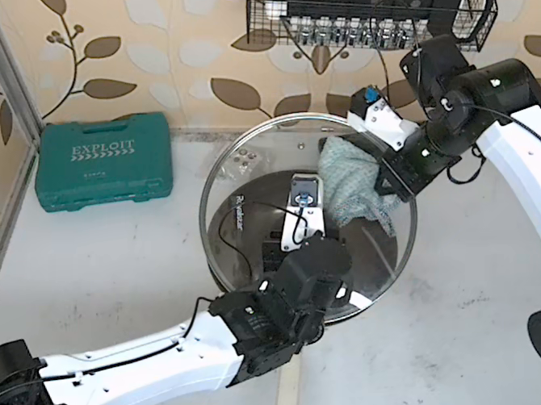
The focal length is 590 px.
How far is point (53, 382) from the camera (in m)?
0.452
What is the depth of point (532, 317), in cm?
59.8
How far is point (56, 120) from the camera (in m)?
1.249
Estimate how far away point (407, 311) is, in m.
0.980
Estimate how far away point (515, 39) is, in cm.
109.8
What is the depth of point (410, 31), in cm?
90.1
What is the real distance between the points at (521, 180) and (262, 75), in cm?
66.5
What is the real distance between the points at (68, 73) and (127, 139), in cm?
17.3
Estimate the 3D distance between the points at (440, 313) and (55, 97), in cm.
85.1
